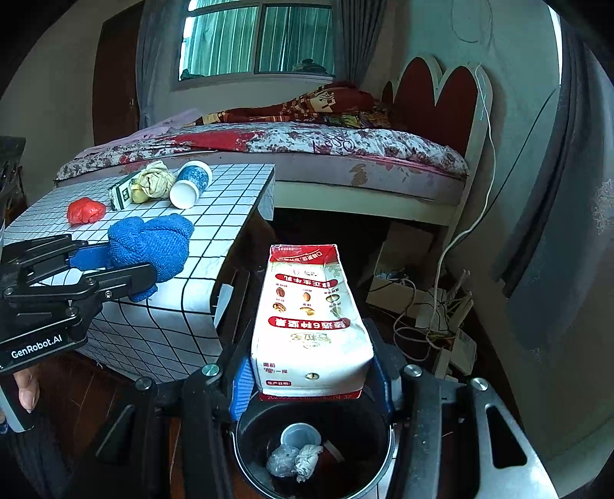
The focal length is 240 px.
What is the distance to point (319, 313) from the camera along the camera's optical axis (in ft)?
0.355

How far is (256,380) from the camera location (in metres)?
0.090

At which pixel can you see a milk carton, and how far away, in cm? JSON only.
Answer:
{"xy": [311, 319], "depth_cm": 10.5}

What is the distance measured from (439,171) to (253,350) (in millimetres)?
855

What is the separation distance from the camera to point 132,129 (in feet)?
5.270

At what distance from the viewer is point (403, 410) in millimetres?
63

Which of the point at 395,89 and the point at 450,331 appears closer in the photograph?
the point at 450,331

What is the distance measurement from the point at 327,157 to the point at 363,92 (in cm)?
107.0

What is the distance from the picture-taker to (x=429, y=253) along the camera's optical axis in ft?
2.903

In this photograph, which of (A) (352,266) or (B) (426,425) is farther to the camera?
(A) (352,266)

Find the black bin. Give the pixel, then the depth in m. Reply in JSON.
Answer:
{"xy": [246, 430], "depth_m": 0.311}

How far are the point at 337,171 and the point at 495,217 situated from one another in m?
0.572

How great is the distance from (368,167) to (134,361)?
2.583 feet

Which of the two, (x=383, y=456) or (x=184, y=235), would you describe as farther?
(x=383, y=456)

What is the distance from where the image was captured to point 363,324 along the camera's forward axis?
10.5 cm

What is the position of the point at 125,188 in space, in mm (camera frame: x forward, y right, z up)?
(368, -388, 162)

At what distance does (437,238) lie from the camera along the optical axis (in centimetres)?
87.3

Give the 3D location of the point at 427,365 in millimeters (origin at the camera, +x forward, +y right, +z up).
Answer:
(604, 358, -306)

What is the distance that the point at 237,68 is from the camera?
4.953 feet
